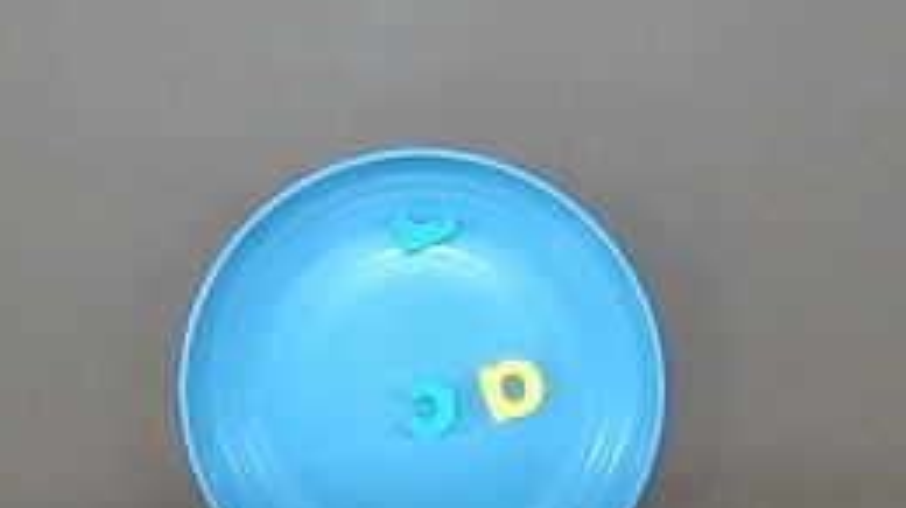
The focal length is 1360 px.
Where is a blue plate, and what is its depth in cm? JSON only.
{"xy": [425, 341], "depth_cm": 56.7}
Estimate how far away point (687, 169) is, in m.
0.563
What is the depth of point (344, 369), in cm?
56.8
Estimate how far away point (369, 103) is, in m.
0.560
